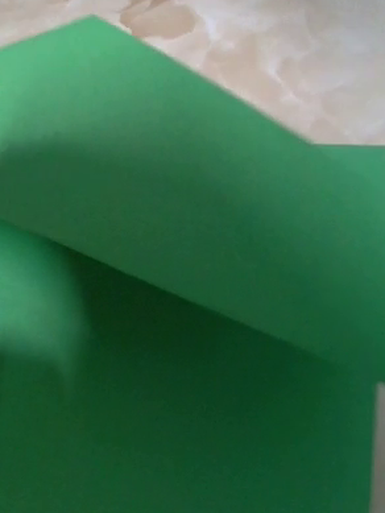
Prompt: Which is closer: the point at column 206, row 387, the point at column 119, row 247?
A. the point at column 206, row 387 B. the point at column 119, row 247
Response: A

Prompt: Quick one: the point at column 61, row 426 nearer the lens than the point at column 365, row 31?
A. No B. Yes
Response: B

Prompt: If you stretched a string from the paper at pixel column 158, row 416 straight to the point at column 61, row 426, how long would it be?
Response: 1.6 centimetres

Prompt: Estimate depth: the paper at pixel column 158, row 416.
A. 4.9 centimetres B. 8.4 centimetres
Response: B

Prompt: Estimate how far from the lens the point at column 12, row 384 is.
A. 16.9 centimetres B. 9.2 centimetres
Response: B

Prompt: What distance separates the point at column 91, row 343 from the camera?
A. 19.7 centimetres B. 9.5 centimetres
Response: B

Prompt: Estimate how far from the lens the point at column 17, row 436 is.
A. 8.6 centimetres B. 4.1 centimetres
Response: A

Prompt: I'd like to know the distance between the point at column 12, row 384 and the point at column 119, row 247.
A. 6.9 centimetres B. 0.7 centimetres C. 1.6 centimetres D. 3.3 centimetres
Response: D

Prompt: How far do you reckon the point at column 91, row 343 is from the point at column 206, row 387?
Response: 2.3 centimetres

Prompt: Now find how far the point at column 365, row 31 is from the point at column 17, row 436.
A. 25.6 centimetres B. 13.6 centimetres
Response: B

